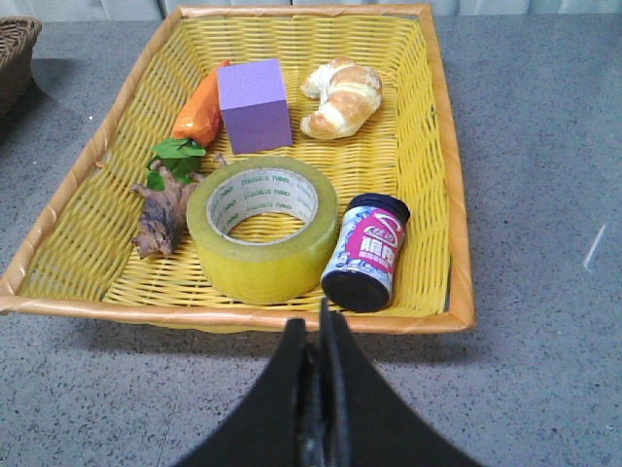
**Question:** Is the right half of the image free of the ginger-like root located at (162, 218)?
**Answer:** yes

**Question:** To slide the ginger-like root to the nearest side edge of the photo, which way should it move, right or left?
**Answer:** left

